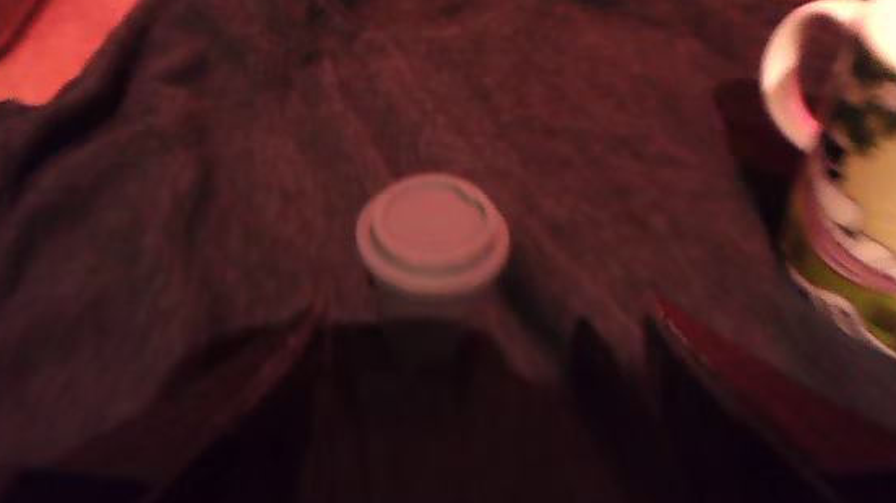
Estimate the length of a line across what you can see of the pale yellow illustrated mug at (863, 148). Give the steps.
True span: about 9.4 cm
Opposite edges: (863, 0), (863, 339)
Apparent span = 339 - 0 = 339 px
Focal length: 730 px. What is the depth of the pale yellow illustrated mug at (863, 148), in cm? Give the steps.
Depth = focal length * true span / apparent span = 730 * 9.4 / 339 = 20.2 cm
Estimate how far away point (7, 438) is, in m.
0.16
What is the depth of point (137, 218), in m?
0.21
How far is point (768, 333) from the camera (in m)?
0.21
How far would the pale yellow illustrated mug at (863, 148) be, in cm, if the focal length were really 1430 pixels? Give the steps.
Depth = focal length * true span / apparent span = 1430 * 9.4 / 339 = 39.7 cm
